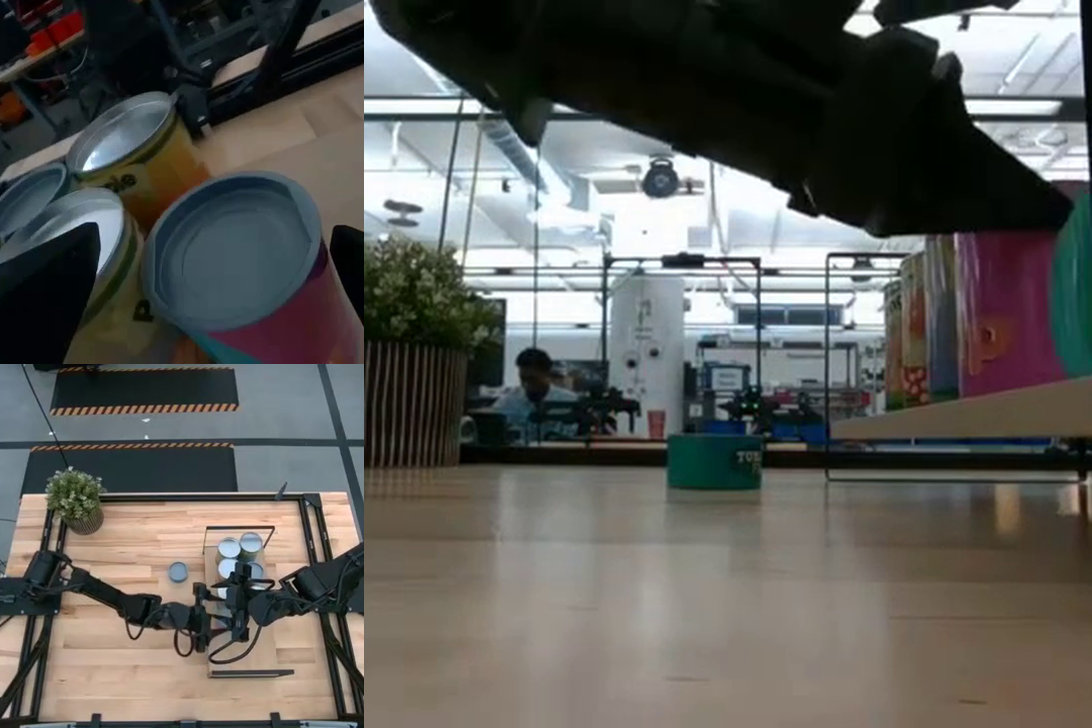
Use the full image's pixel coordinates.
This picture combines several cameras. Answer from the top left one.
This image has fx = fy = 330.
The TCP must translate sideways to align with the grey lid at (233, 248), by 3mm right.
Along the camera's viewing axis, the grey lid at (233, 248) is 108mm out.
